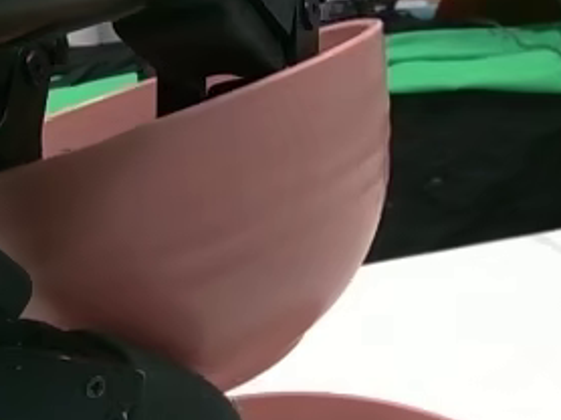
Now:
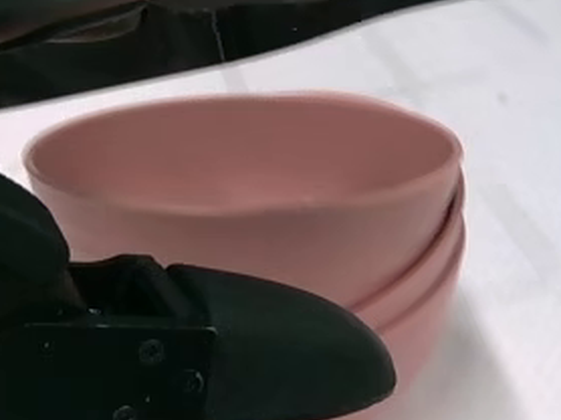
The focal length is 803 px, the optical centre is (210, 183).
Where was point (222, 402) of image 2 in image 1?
on the gripper
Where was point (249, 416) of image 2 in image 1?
on the gripper
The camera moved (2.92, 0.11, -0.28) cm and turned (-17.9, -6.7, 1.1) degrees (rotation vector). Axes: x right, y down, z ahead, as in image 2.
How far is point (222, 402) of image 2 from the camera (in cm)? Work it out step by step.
In image 1: it moves with the camera, so can't triangulate
Depth ≈ 11.4 cm
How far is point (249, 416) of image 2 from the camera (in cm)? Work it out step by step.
In image 1: it moves with the camera, so can't triangulate
Depth ≈ 11.7 cm
